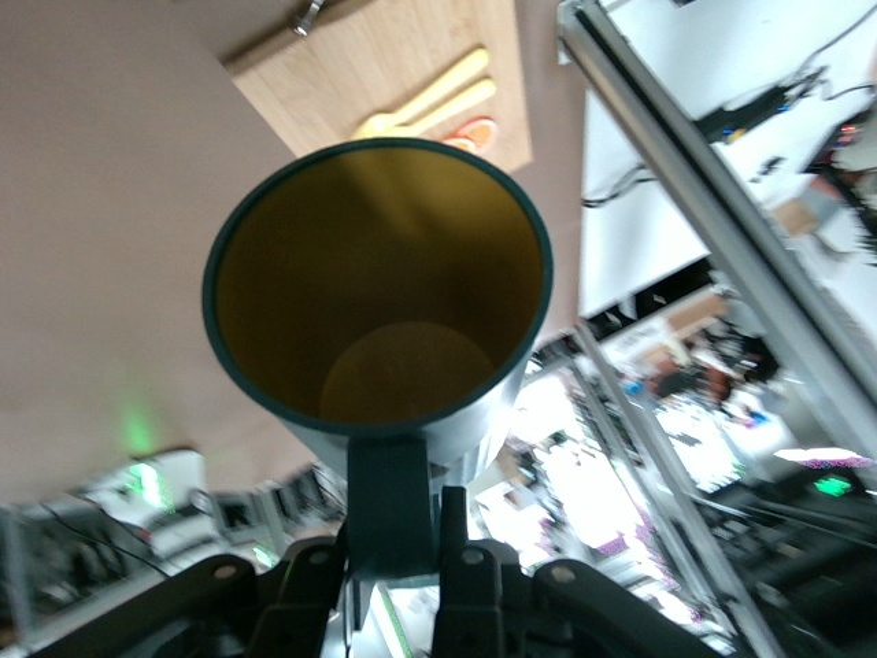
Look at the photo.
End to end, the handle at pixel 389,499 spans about 2.8 cm.
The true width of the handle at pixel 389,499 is 1.8 cm.
